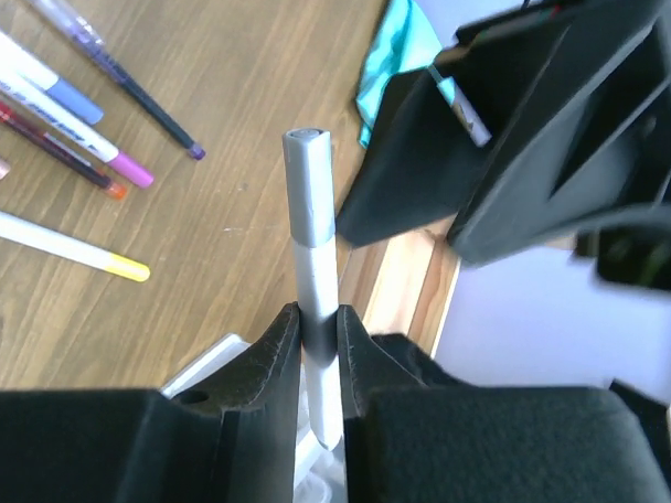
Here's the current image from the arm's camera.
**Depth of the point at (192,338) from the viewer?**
about 0.362 metres

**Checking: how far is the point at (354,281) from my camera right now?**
about 0.507 metres

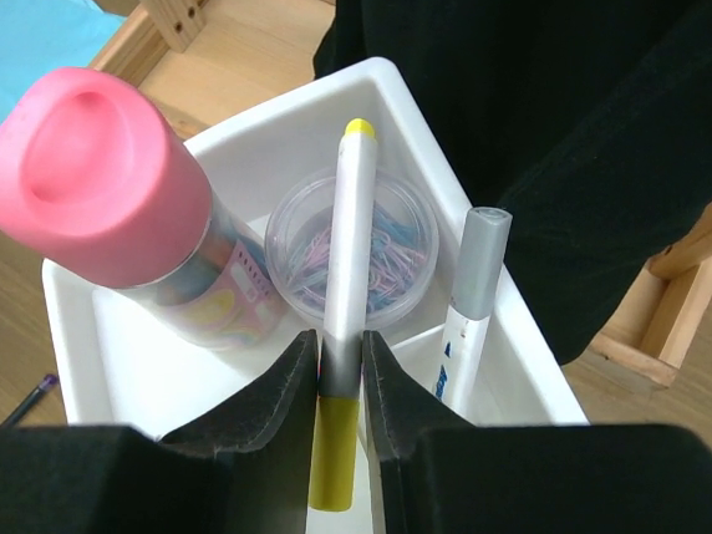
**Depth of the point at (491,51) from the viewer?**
about 0.169 metres

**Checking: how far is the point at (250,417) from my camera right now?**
about 0.084 metres

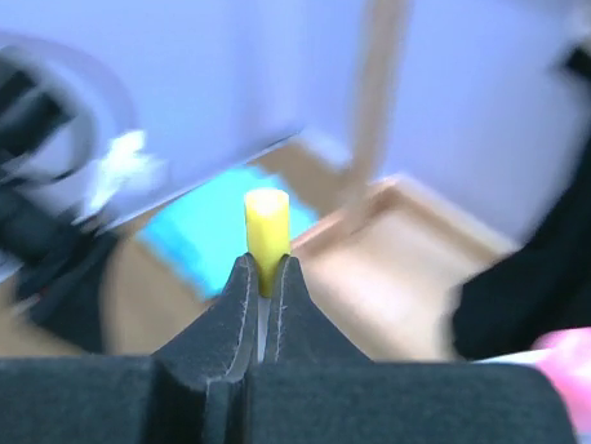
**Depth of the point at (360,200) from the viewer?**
about 0.665 metres

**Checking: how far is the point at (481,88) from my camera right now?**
about 0.628 metres

